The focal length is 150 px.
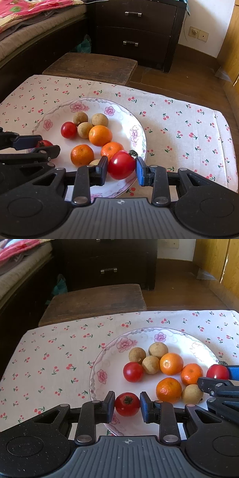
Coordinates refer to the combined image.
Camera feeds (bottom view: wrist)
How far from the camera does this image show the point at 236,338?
24.0cm

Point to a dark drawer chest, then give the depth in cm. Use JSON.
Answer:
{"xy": [113, 255], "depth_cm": 65.4}

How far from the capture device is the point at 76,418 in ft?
0.307

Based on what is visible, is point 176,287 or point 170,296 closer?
point 170,296

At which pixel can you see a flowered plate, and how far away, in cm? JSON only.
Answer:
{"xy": [107, 354], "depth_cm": 21.4}

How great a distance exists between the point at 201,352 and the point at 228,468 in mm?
199

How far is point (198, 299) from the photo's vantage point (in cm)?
79.4

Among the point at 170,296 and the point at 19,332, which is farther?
the point at 170,296

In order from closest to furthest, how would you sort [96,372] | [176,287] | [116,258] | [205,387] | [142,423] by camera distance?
[205,387]
[142,423]
[96,372]
[116,258]
[176,287]

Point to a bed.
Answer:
[1,268]

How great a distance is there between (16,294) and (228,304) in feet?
3.600

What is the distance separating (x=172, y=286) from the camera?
89.2 centimetres

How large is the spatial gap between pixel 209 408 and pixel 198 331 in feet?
0.704

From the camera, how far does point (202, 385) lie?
0.489 ft

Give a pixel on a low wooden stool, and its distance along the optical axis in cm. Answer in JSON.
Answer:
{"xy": [95, 302], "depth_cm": 35.9}

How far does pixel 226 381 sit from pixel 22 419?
0.275 metres

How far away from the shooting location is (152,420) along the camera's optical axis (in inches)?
3.90

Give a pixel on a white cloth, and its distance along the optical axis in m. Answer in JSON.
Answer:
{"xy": [50, 354], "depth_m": 0.264}

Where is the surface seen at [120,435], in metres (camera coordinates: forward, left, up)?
(0.138, 0.000, -0.079)

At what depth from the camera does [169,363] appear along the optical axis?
187 millimetres

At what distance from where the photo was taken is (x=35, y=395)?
0.207m

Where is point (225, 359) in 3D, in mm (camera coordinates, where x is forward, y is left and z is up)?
(216, -192, 0)
